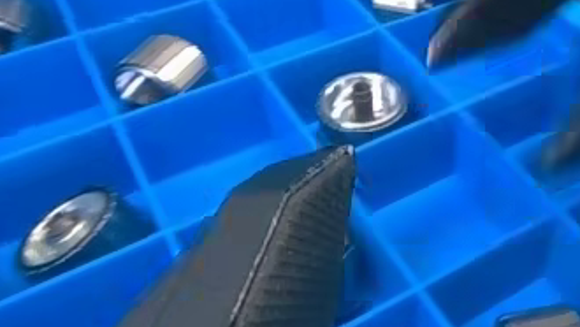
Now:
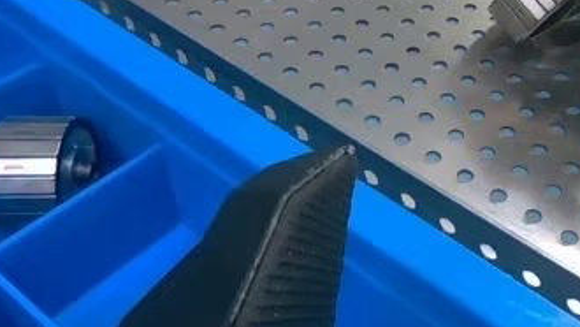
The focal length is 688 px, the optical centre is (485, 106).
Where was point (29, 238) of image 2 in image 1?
[405, 24]
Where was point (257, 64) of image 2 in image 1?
out of view
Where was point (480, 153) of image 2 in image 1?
out of view
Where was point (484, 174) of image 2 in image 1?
out of view
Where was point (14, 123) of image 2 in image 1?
out of view
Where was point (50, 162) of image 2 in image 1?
out of view
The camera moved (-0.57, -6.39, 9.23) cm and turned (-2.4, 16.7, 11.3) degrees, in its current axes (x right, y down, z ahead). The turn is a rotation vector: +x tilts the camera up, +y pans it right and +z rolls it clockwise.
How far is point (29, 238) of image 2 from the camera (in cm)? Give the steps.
In image 1: (405, 24)
Lens distortion: too large to triangulate
Estimated depth ≈ 17.0 cm
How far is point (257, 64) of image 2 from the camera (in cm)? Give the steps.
In image 1: out of view, so can't triangulate
Estimated depth ≈ 28.4 cm
